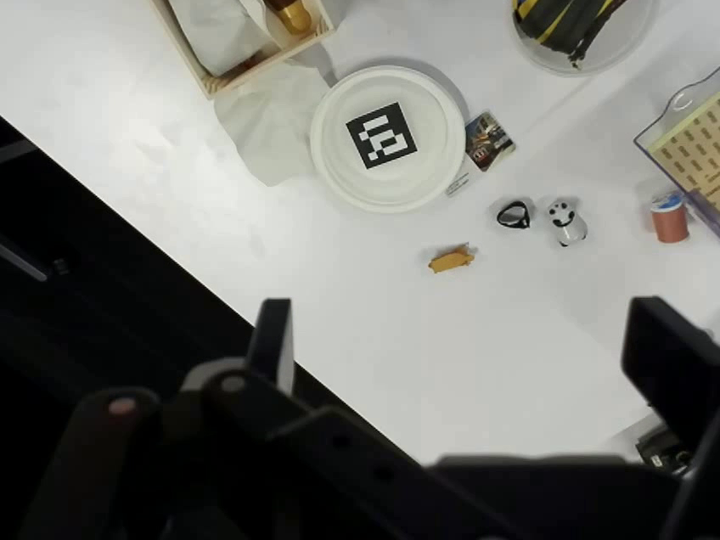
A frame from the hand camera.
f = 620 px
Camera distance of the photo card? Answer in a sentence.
That's 0.622 m.

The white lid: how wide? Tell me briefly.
Maybe 0.153 m.

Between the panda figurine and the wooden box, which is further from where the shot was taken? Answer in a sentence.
I think the panda figurine.

